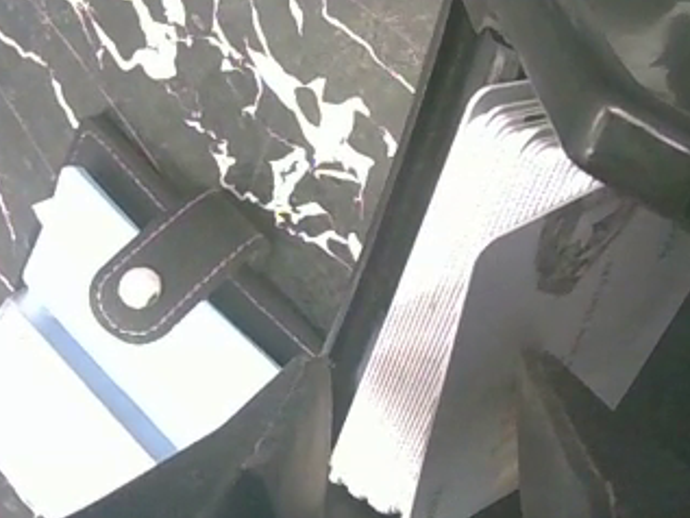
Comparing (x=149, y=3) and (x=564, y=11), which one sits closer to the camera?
(x=564, y=11)

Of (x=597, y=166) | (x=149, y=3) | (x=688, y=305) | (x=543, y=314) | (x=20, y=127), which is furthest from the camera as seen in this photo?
(x=20, y=127)

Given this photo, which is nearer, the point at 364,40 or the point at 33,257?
the point at 364,40

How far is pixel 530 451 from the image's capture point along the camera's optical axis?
126 mm

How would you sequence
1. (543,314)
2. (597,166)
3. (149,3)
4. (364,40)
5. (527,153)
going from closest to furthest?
(597,166) → (527,153) → (543,314) → (364,40) → (149,3)

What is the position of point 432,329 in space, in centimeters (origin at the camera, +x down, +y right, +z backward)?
(1.1, 1.3, -14.0)

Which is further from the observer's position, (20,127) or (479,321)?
(20,127)

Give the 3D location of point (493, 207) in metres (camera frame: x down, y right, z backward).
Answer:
(-0.007, 0.020, -0.126)

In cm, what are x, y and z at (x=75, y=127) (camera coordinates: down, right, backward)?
(-3.6, -7.3, -26.7)

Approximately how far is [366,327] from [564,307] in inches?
1.24

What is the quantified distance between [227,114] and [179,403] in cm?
8.9

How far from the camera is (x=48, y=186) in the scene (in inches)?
11.21

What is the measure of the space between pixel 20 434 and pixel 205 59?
0.15 meters

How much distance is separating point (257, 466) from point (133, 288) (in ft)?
0.43

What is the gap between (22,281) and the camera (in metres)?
0.31

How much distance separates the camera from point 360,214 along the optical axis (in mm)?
221

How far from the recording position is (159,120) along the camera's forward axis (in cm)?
24.7

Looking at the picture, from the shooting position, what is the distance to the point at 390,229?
14.2cm

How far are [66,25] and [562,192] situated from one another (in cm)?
17.1

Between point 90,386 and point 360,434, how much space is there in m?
0.15

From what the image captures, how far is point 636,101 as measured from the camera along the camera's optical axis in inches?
3.57

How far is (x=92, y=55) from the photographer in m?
0.25

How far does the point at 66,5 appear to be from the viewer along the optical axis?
0.25 m
